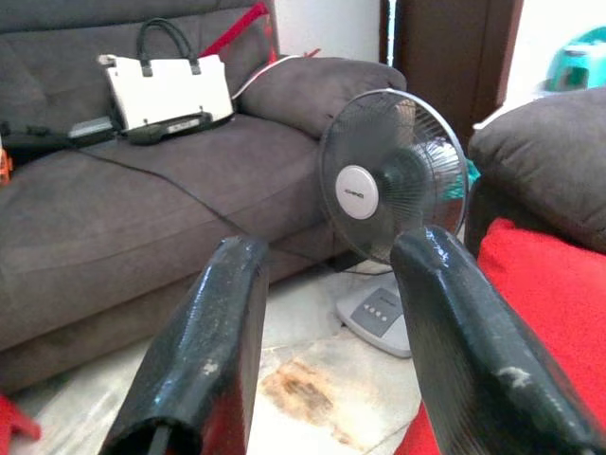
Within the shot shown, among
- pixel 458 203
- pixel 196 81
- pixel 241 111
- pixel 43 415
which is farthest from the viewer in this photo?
pixel 241 111

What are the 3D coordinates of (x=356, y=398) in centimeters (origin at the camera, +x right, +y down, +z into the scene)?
(10.5, 35.0, 77.7)

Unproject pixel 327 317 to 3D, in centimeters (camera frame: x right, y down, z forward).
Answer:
(5.6, 23.0, 97.5)

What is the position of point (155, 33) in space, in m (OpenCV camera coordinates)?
(-0.421, -0.544, 1.076)

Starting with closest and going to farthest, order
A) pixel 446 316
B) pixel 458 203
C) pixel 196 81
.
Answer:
pixel 446 316, pixel 458 203, pixel 196 81

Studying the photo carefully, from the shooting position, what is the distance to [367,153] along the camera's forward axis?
2.276ft

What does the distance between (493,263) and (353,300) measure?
50.0cm

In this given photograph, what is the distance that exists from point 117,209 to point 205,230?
0.550 feet

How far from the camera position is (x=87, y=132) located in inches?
33.64

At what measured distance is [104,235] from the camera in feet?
2.289

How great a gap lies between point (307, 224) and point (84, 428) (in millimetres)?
623

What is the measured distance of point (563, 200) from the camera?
1.442 ft

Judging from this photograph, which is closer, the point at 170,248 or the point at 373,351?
the point at 170,248

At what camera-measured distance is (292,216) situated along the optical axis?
0.877 metres

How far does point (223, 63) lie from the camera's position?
1137 mm

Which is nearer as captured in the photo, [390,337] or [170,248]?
[170,248]

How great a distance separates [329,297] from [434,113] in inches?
22.73

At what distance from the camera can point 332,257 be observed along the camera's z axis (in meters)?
1.074

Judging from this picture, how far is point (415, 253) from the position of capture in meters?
0.087

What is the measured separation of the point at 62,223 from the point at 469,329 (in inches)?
30.41

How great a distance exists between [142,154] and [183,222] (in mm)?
188

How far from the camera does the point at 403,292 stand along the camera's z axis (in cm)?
9.6

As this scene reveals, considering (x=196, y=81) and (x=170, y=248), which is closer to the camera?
(x=170, y=248)
